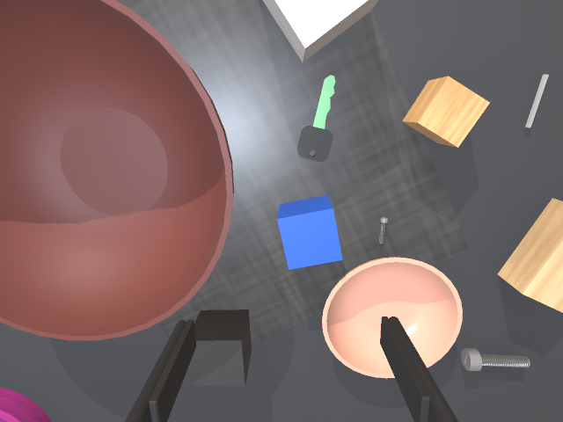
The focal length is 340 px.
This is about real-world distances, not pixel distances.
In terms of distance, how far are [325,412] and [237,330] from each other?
0.12 metres

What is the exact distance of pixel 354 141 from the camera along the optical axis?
8.44 inches

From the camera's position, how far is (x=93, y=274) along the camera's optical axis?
21.9 centimetres

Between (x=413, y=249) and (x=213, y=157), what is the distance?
14.8 cm

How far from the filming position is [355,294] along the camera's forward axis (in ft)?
0.79

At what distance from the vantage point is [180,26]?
199 millimetres

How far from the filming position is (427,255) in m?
0.23

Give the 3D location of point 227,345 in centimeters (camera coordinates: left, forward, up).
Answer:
(3.5, 21.8, -8.7)

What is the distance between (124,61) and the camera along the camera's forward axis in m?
0.19

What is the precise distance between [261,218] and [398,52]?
5.21 inches

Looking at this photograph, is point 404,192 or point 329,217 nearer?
point 329,217

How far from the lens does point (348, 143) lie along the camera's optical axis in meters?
0.21

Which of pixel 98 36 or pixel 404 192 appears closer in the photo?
pixel 98 36

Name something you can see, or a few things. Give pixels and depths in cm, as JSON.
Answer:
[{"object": "block", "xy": [309, 232], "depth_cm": 19.8}, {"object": "key", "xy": [318, 131], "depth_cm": 21.0}, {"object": "bolt", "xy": [383, 229], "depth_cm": 22.7}, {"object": "bowl", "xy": [390, 296], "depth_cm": 24.0}]

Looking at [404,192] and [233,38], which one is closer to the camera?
[233,38]

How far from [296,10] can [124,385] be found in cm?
29.5

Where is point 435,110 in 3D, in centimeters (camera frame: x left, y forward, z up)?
(-8.3, 18.2, 5.4)

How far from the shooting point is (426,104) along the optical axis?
0.611ft
